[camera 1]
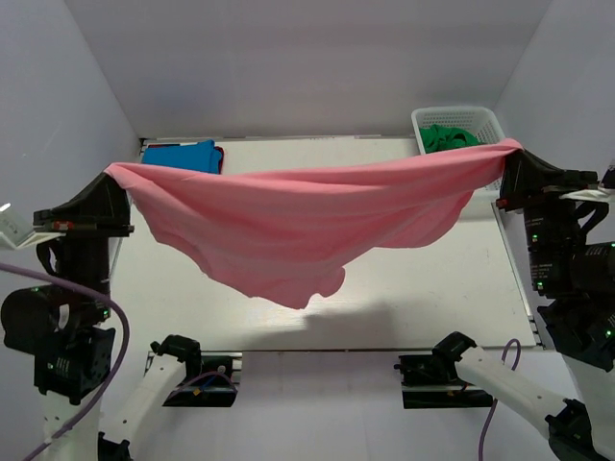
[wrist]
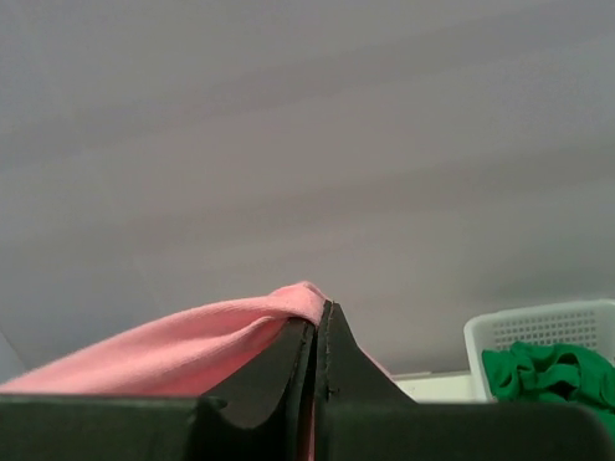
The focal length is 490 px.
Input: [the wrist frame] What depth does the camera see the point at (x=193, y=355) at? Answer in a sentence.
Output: It's about 126mm away.
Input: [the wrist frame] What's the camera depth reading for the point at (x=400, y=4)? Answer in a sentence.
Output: It's 623mm away.
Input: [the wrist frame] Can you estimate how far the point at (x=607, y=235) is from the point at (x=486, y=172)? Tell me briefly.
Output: Somewhere around 214mm.
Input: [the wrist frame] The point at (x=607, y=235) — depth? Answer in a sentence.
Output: It's 706mm away.
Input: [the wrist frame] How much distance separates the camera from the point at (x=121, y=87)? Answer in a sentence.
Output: The depth is 741mm.
